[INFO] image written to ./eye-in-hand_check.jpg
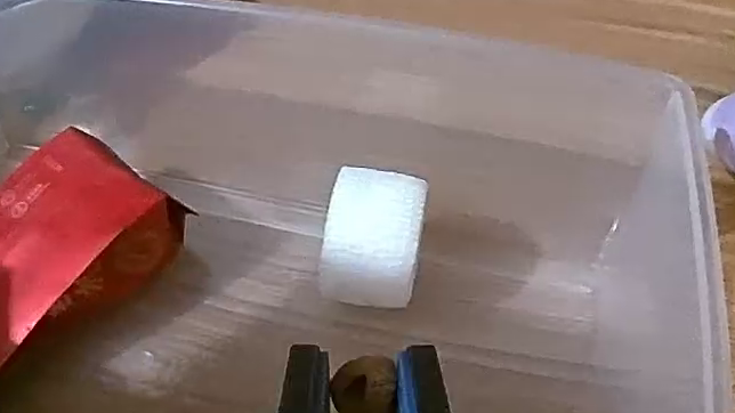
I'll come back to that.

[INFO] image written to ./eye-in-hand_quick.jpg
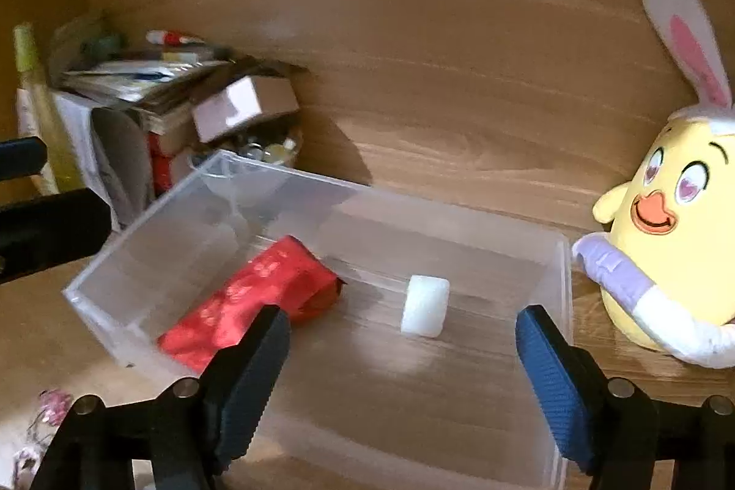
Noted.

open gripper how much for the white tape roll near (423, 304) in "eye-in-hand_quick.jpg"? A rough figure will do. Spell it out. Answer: three centimetres
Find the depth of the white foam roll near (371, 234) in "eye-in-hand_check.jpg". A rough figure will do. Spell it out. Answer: nineteen centimetres
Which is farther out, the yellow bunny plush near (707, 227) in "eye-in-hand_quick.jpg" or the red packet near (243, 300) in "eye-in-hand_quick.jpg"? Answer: the red packet
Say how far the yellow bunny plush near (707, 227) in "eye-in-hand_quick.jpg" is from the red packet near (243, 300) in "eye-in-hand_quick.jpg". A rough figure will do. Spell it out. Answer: thirty centimetres
